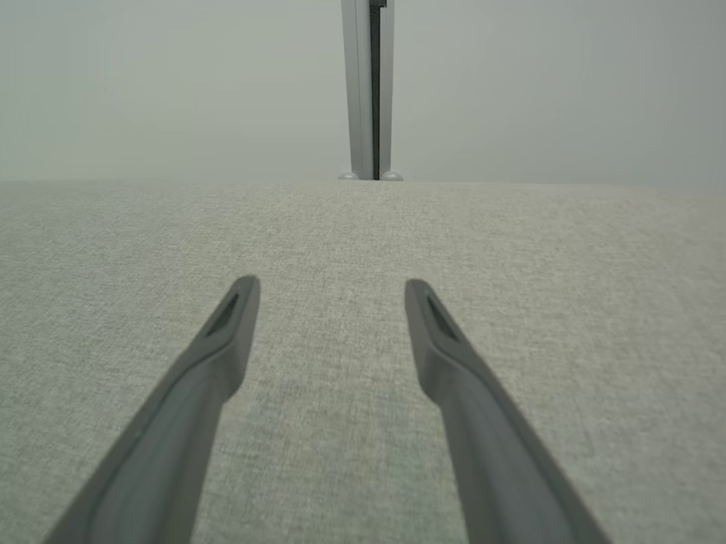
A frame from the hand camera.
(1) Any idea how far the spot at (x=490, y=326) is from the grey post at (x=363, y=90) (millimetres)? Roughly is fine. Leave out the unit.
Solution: 470
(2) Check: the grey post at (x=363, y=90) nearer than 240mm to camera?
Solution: No.
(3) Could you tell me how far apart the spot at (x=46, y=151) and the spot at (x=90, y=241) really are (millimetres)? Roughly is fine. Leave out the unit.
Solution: 676
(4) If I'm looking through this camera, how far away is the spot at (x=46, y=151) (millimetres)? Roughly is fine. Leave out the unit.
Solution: 684
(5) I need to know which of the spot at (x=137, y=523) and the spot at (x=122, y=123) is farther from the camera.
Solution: spot at (x=122, y=123)
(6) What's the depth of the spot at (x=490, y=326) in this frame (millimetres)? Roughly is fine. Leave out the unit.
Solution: 164
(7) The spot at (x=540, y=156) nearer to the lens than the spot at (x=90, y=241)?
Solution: No.
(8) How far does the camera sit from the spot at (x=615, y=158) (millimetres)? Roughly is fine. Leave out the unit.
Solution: 530
